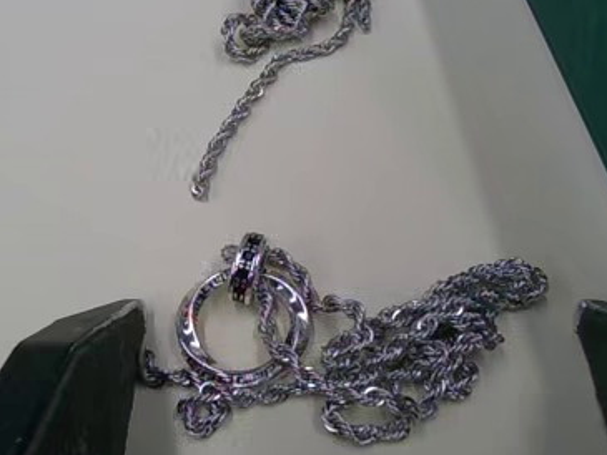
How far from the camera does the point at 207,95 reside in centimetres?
13.6

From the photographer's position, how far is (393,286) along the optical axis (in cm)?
10.9

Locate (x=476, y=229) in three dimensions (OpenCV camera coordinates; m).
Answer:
(0.030, 0.001, 0.115)

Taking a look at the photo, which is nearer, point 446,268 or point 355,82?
point 446,268

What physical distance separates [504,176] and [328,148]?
33 millimetres

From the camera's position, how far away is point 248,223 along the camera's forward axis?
11.7cm

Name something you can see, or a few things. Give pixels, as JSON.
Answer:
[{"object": "bunched thin silver chain", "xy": [346, 354]}]

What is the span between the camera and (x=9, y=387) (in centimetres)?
6.9

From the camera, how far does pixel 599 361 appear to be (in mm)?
92

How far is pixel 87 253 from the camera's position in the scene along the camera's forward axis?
11.5cm

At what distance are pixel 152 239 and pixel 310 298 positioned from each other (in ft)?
0.101

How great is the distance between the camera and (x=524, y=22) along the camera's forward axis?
146 mm

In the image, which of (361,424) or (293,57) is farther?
(293,57)

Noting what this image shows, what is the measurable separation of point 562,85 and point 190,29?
80 millimetres

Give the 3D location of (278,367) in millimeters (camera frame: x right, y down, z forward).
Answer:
(-4, 22, 100)

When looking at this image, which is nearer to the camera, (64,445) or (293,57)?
(64,445)

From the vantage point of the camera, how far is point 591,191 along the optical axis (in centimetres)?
11.9

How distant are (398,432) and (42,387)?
0.051 m
